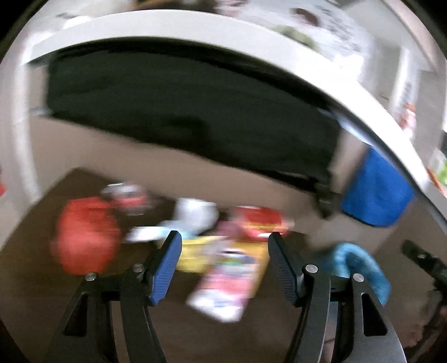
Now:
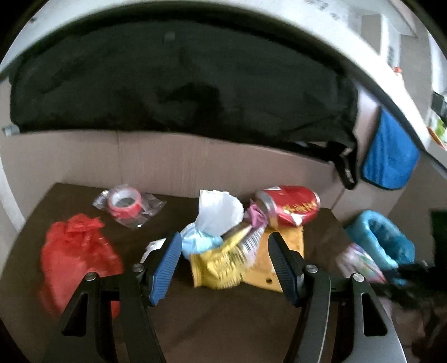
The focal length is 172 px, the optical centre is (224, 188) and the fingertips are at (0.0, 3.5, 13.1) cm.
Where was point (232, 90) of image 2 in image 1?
[221, 124]
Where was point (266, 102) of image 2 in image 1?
[250, 136]
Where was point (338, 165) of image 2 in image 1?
[318, 195]
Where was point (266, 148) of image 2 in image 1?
[249, 173]
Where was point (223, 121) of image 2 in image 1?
[212, 147]
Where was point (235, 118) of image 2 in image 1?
[222, 146]
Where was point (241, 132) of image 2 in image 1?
[227, 158]
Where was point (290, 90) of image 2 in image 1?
[274, 127]
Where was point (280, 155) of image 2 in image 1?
[261, 179]
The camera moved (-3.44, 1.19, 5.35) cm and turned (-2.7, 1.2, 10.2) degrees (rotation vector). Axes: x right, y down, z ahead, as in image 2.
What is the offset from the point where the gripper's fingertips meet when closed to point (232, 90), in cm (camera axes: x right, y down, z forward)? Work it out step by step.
Same point in image 1: (221, 124)
Lens distortion: too large to triangulate
Depth by eye ~ 17.7 cm
Right of the camera ~ 1.0 cm
Down from the camera ~ -11.4 cm
Offset = (right, down, depth) - fingertips = (1.0, -11.4, 17.7) - (0.0, 3.5, 13.1) = (1.0, -14.9, 4.6) cm
Is that point where the fingertips would close? no
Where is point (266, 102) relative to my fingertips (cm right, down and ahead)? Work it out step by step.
Same point in image 1: (250, 136)
Lens distortion: too large to triangulate
Depth by eye ~ 19.3 cm
Right of the camera ~ 5.4 cm
Down from the camera ~ -10.8 cm
Offset = (right, down, depth) - fingertips = (5.4, -10.8, 19.3) - (0.0, 3.5, 13.1) = (5.4, -14.3, 6.2) cm
Is that point where the fingertips would close? no
